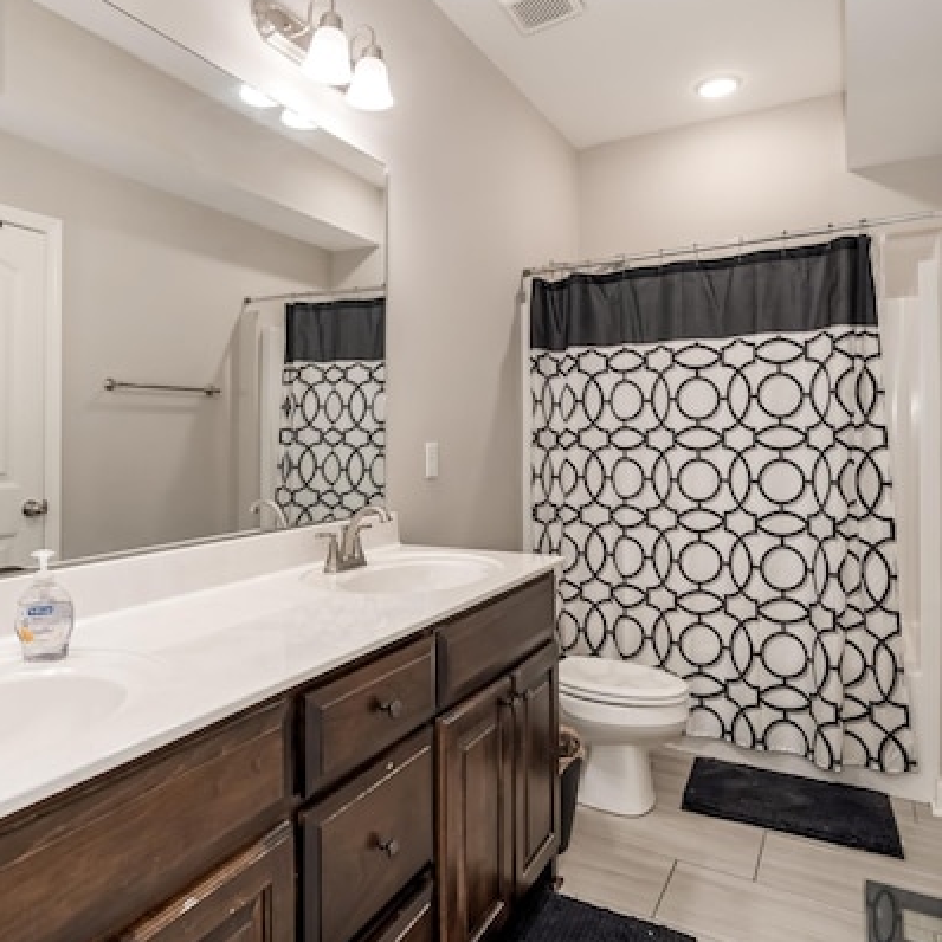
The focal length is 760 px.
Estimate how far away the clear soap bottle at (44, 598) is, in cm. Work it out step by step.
Edges: (45, 548), (44, 661)
Actual size ~ 16.1 cm
Size in the image = sqrt((45 - 44)**2 + (661 - 548)**2) = 113 px
Distance from the camera = focal length * actual size / size in the image = 760 * 16.1 / 113 = 108.3 cm
